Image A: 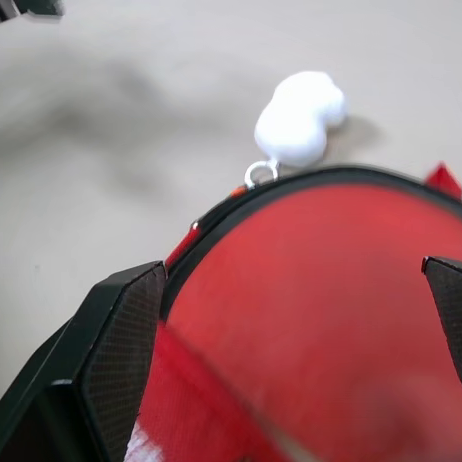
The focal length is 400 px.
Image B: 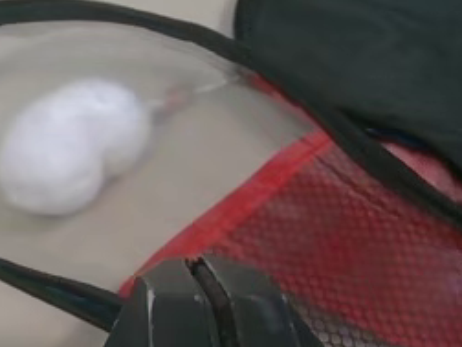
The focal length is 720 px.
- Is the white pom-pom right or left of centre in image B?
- Left
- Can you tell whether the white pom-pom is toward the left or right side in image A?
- Right
